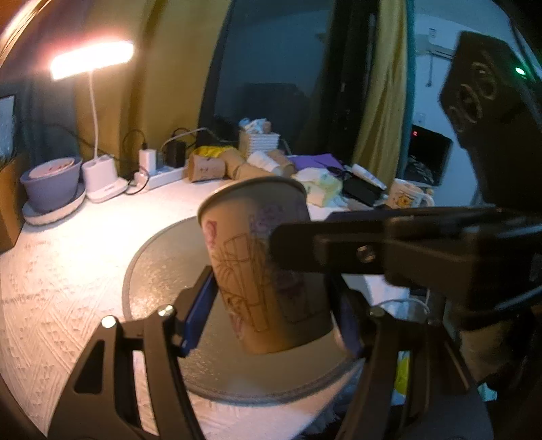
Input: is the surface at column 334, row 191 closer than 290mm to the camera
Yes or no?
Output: no
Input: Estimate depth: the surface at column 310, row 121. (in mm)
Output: 1103
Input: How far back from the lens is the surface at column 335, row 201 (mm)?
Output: 478
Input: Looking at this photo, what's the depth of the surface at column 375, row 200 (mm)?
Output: 530
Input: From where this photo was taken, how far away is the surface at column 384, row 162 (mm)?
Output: 1060
